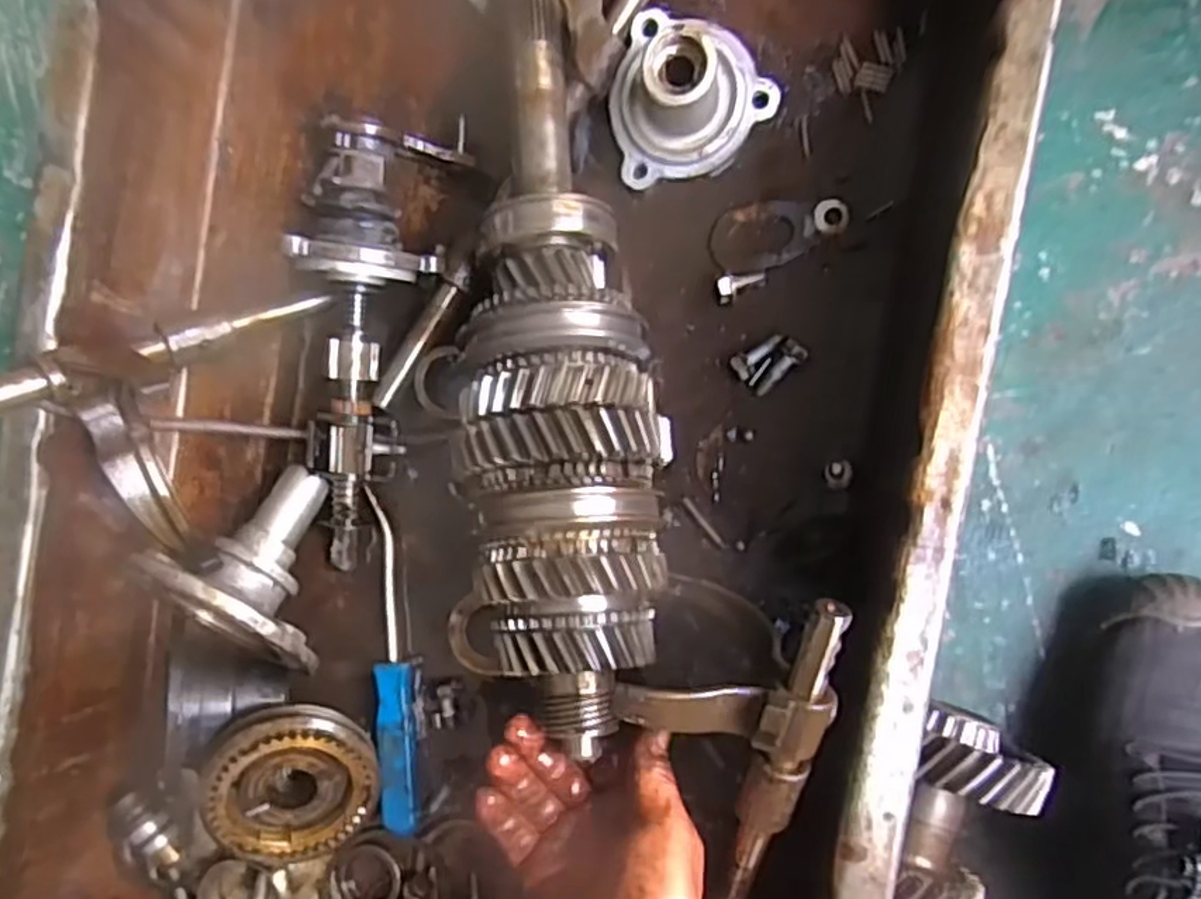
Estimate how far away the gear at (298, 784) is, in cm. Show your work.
Edge pixels: (197, 788), (379, 788)
True span across the view ≈ 10.0 cm
Span in pixels = 379 − 197 = 182 px
Focal length ≈ 860 px
Distance = focal length × true span / span in pixels = 860 × 10.0 / 182 = 47.3 cm
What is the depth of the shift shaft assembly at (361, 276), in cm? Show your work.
Edge pixels: (452, 147), (332, 565)
True span across the view ≈ 23.8 cm
Span in pixels = √((452 − 332)² + (565 − 147)²) = 435 px
Distance = focal length × true span / span in pixels = 860 × 23.8 / 435 = 47.1 cm
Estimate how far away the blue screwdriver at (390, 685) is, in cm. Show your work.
Edge pixels: (388, 516), (399, 839)
True span across the view ≈ 18.2 cm
Span in pixels = √((399 − 388)² + (839 − 516)²) = 323 px
Distance = focal length × true span / span in pixels = 860 × 18.2 / 323 = 48.5 cm
